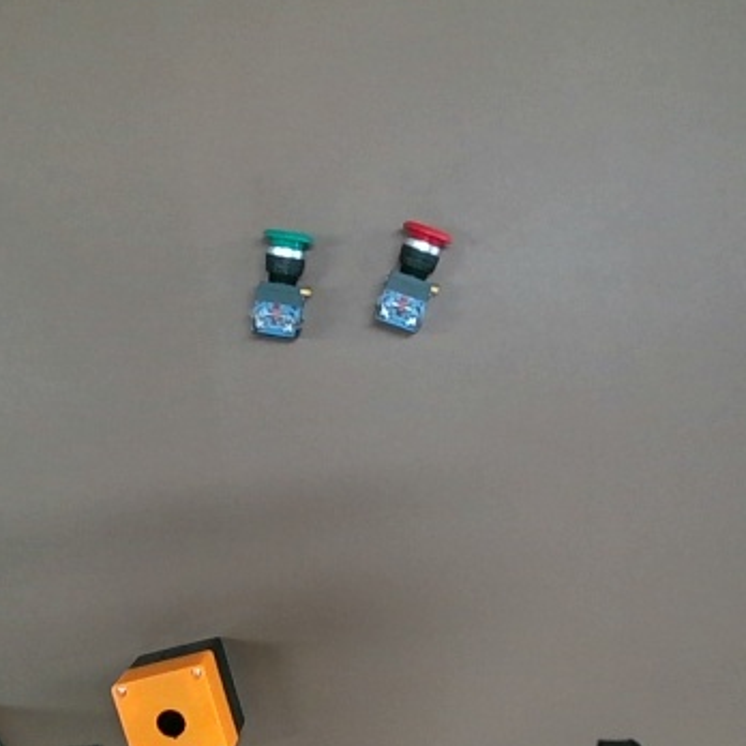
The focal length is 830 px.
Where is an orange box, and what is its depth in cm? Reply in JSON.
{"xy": [176, 699], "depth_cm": 61.9}
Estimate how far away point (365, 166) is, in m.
0.630
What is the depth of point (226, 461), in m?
0.658
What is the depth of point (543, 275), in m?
0.641
